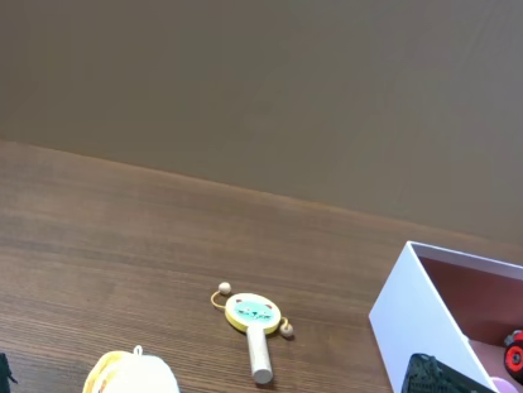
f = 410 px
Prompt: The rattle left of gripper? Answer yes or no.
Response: No

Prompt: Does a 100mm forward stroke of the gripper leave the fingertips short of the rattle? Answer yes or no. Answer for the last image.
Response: Yes

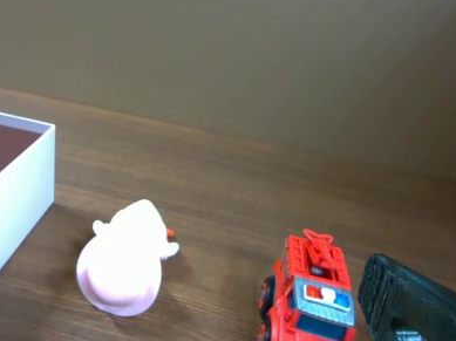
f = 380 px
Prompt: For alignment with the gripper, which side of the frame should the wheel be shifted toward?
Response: Left

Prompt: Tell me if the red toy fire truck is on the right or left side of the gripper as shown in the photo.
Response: Right

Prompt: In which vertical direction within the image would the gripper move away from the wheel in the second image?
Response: Up

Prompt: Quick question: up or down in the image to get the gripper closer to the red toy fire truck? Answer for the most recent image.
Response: Down

